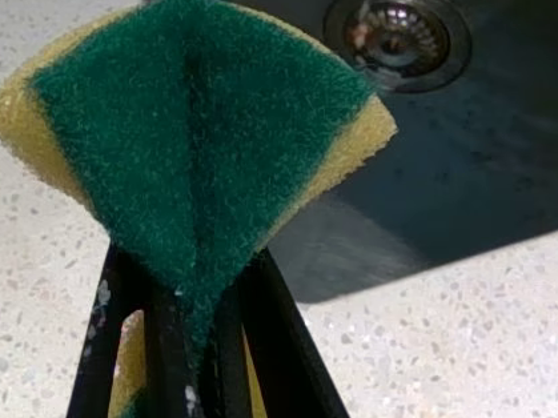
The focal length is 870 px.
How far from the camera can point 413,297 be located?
13.84 inches

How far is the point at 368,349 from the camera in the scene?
337mm

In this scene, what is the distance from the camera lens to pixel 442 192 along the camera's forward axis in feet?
2.187

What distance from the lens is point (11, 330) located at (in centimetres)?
32.1

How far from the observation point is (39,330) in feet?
1.060

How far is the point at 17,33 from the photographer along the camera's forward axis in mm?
404

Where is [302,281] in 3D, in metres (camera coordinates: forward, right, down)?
(0.601, 0.014, 0.050)

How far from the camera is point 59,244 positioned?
345 mm

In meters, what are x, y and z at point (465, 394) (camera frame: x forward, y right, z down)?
(0.333, 0.067, 0.069)

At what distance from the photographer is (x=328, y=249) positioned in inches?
24.43

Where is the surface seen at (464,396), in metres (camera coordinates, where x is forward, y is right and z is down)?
(0.333, 0.066, 0.070)

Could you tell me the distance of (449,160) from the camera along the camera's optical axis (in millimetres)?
683
